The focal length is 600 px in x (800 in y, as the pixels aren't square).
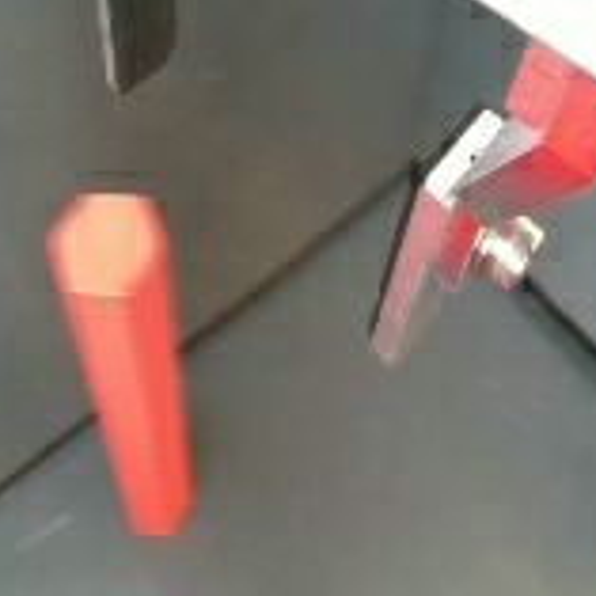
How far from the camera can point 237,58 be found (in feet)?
1.08

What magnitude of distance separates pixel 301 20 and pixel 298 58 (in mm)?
16

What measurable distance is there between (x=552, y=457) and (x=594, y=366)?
5.5 centimetres

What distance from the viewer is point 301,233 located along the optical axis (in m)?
0.36

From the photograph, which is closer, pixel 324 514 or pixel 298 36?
pixel 324 514

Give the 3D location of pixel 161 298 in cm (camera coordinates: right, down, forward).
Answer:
(-4.4, 0.0, 18.6)

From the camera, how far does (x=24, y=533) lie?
27.8 centimetres

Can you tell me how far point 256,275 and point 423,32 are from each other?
0.17m

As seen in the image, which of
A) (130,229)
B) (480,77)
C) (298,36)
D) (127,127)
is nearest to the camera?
(130,229)

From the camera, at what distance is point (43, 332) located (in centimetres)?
28.4

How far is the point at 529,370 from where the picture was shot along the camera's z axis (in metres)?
0.35

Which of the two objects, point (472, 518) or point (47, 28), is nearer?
point (47, 28)

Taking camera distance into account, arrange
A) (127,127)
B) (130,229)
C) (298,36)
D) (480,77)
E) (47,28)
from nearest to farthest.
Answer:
1. (130,229)
2. (47,28)
3. (127,127)
4. (298,36)
5. (480,77)

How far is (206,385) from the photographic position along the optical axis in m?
0.33

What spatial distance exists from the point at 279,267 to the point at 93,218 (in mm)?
186

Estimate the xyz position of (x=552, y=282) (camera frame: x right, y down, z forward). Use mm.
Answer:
(143, -6, 359)

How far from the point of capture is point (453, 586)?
29.1 cm

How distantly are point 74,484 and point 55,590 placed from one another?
1.59 inches

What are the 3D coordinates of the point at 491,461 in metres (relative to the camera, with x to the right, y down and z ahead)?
(0.098, 0.063, 0.322)

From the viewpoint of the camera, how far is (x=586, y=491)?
320 millimetres

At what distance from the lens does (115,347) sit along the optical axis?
18.2cm

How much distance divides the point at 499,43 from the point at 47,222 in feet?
0.91

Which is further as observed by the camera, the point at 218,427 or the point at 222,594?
the point at 218,427
